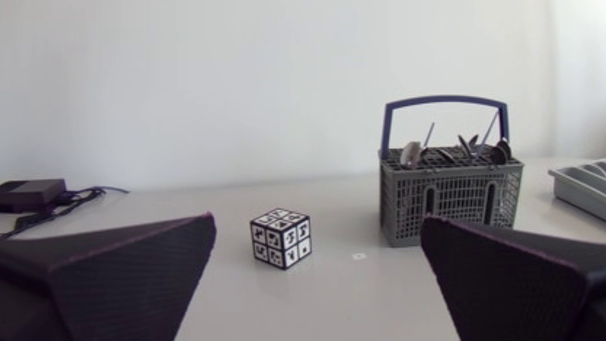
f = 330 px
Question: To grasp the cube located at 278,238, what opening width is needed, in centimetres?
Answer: Around 8.2cm across.

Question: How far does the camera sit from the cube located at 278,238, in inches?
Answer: It's 16.4in away.

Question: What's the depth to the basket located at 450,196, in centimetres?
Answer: About 45.0cm.

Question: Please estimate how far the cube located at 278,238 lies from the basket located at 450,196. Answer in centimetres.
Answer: They're about 25.1cm apart.

